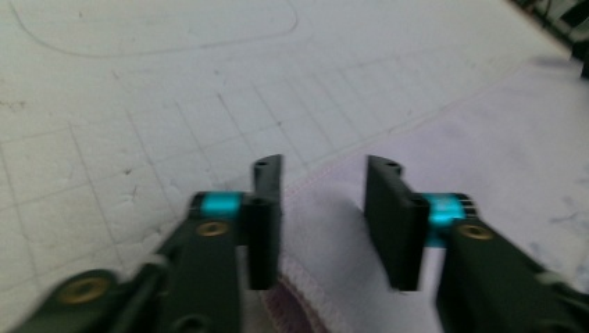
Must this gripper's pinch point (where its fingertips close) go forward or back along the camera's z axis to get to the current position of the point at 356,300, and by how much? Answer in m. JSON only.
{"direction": "back", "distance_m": 0.019}

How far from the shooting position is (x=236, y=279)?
0.053 metres

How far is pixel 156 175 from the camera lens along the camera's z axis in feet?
0.365

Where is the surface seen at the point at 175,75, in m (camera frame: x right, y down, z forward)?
(-0.055, -0.042, 0.138)

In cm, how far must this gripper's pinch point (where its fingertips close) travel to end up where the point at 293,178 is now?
1.6

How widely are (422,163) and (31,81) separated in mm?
181

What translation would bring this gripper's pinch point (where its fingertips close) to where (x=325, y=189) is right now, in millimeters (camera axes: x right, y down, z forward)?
(3, 2, 7)

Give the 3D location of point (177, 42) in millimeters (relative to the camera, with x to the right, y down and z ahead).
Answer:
(-58, -62, 149)

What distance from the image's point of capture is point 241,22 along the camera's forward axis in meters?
0.174

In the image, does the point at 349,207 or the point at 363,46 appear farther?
the point at 363,46

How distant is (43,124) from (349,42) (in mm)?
173

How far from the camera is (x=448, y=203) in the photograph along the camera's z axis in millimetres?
79

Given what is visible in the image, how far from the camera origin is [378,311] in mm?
95

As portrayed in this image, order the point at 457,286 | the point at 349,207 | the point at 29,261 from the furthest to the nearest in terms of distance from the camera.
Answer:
the point at 349,207 > the point at 29,261 > the point at 457,286

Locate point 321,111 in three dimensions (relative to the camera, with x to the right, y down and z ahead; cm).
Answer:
(1.4, -2.9, 15.9)

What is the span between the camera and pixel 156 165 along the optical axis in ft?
0.371

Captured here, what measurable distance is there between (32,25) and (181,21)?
6.2cm

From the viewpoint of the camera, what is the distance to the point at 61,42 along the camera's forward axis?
0.414ft

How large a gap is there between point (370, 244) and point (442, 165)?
8.9 centimetres

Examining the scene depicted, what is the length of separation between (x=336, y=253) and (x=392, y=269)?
0.021 meters

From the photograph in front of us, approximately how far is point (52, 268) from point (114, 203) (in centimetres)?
2.5

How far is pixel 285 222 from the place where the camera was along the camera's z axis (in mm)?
100

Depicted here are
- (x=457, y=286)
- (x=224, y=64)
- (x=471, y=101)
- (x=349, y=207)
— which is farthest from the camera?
(x=471, y=101)

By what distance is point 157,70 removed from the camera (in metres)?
0.136

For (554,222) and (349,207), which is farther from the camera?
(554,222)

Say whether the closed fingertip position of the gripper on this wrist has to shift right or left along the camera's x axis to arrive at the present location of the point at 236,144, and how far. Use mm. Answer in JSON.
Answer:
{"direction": "left", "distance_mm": 35}
